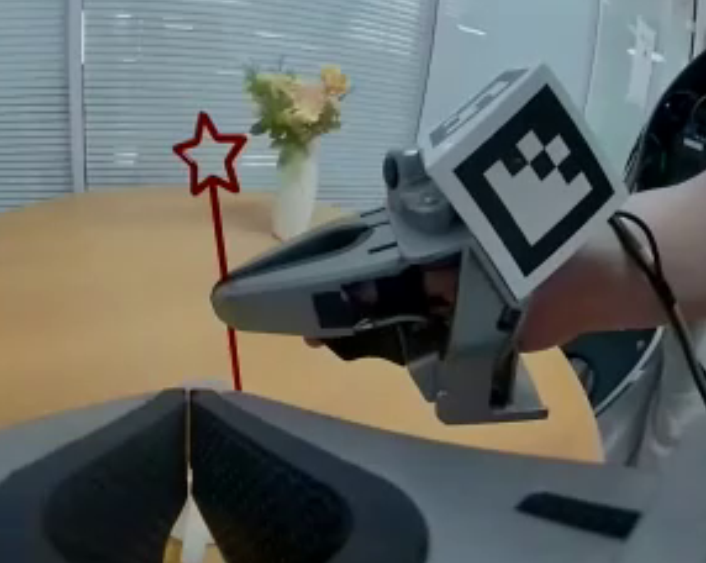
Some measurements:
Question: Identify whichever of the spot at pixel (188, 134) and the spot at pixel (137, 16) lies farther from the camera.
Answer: spot at pixel (188, 134)

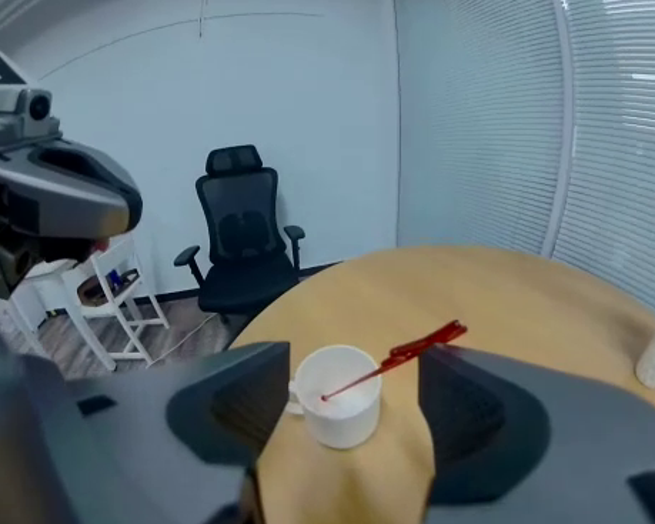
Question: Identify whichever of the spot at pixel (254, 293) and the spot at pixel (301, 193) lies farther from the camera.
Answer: spot at pixel (301, 193)

